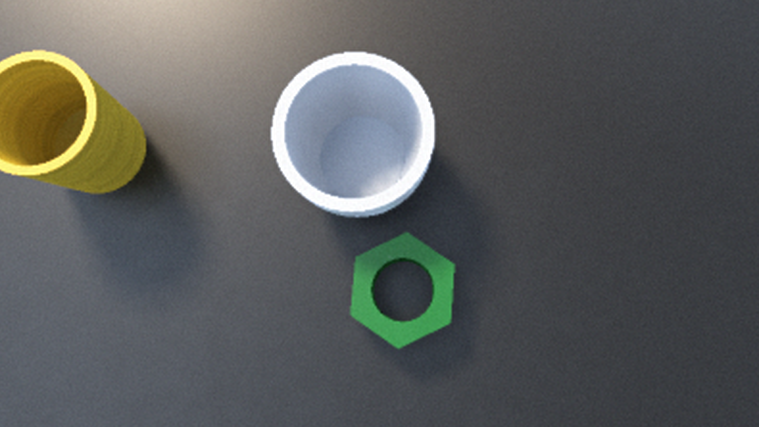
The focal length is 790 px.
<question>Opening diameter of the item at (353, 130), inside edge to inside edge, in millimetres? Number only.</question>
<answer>42</answer>
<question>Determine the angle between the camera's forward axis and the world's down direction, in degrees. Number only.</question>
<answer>8</answer>
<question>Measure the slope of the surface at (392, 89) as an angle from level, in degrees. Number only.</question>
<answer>86</answer>
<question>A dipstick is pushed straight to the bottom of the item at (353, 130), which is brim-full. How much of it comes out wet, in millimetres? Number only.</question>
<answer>41</answer>
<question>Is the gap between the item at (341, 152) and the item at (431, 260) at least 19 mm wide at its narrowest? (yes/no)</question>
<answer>No.</answer>
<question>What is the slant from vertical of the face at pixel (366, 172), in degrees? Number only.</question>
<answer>90</answer>
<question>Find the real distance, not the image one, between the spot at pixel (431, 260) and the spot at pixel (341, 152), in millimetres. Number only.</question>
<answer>52</answer>
